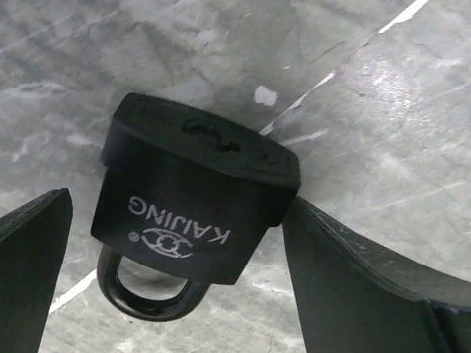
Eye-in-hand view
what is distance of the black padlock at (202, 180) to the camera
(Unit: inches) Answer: about 4.6 in
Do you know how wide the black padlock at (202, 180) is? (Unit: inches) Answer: about 2.0 in
